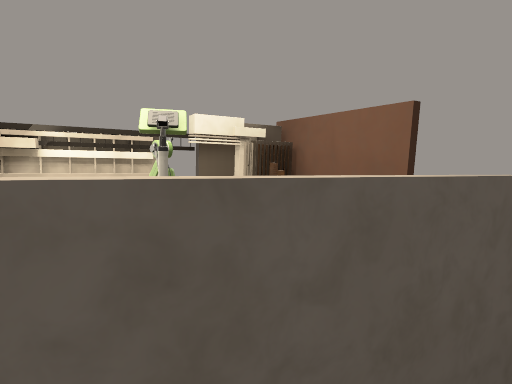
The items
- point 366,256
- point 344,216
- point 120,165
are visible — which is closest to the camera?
point 344,216

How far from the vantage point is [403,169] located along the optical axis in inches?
114.42

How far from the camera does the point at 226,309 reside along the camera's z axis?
28.54 inches

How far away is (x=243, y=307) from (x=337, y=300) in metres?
0.31

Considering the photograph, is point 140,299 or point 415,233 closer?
point 140,299

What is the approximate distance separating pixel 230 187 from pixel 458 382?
1.38 metres

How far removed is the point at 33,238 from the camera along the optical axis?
0.53 metres

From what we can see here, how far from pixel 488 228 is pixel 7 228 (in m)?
1.57

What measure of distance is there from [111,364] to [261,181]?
501 millimetres

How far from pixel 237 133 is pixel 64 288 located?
363.6 cm

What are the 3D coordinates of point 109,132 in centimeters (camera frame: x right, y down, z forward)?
(-170.6, -69.3, 350.8)

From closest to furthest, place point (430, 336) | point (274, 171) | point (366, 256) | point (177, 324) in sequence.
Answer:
point (177, 324) → point (366, 256) → point (430, 336) → point (274, 171)

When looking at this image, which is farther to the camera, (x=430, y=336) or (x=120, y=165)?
(x=120, y=165)

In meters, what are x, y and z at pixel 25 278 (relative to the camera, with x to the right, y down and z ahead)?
(-0.406, 0.152, 0.531)

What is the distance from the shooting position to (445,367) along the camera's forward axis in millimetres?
1226

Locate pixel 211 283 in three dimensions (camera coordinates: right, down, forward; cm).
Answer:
(-10.3, 21.2, 69.8)

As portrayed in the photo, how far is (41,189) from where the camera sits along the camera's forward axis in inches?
20.70

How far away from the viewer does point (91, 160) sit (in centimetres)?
352.9

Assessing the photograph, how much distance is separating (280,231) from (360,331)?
47.6 centimetres

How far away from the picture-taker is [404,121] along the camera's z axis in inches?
113.47

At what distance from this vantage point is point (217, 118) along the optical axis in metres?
3.99

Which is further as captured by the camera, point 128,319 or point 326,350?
point 326,350

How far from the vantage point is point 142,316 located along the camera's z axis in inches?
24.96
